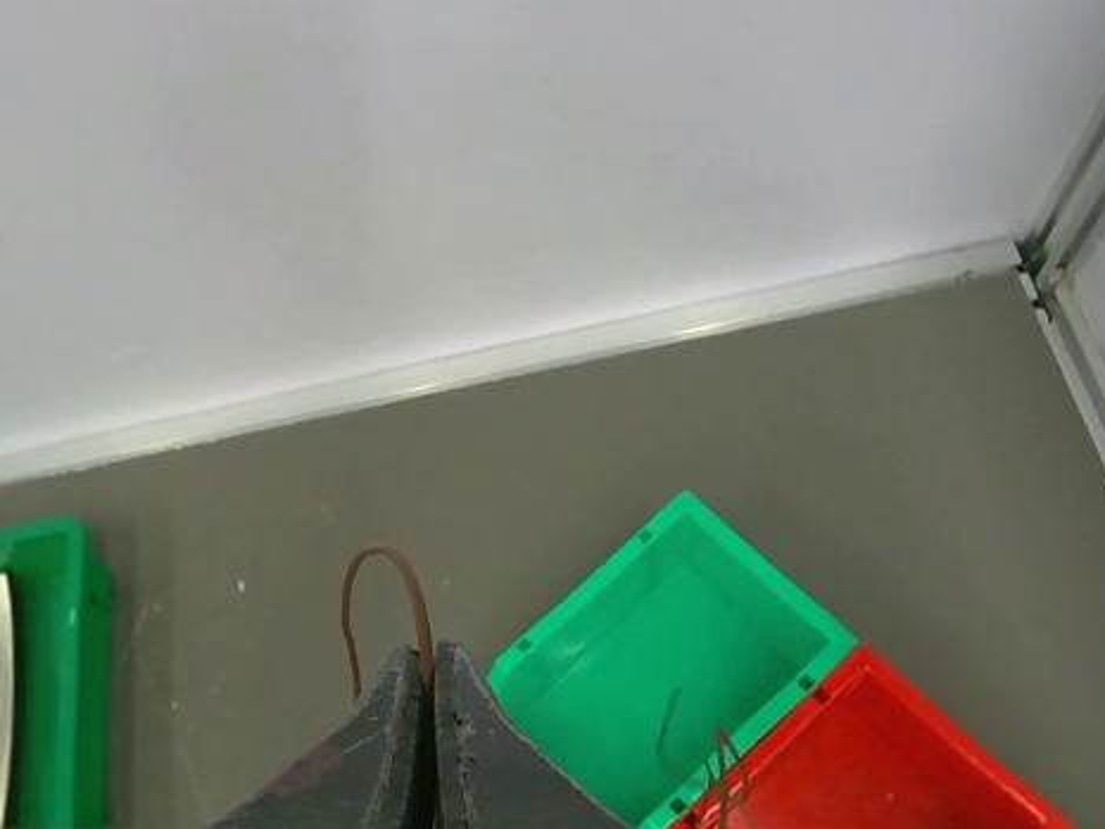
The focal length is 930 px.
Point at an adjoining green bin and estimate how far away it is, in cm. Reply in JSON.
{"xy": [687, 640], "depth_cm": 55.9}
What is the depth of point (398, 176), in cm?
52.4
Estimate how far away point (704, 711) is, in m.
0.54
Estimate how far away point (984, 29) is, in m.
0.48
